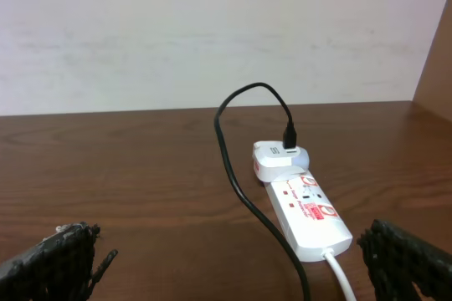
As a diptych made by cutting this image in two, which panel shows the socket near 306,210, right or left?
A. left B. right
B.
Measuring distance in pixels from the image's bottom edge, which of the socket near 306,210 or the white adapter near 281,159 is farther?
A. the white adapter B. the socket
A.
